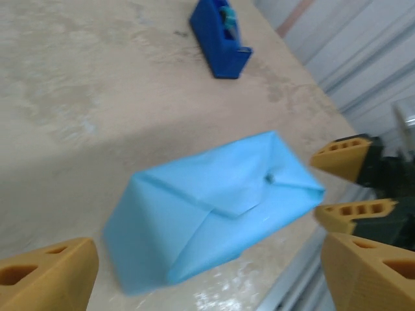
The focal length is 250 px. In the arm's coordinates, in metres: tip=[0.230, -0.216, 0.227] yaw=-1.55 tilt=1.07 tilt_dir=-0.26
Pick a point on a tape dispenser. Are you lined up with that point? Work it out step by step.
Tape dispenser: pixel (220, 40)
Where the gripper would land if lowered vertically: (112, 284)
Offset right in the picture ≈ 0.101 m
Offset up in the picture ≈ 0.387 m
Picture right, in the arm's axes = (cos(yaw), sin(yaw)) = (cos(-1.55), sin(-1.55)) = (0.021, -1.000)
Picture up, in the arm's axes = (-sin(yaw), cos(yaw)) = (1.000, 0.021)
Move = offset right × picture right + offset up × picture up = 0.101 × (0.021, -1.000) + 0.387 × (1.000, 0.021) = (0.389, -0.093) m
Target = tip + move = (0.230, -0.216) + (0.389, -0.093) = (0.619, -0.309) m
Length of the move = √(0.389² + (-0.093)²) = 0.400 m
Lined up (within 0.02 m)? 0.400 ≥ 0.02, so no
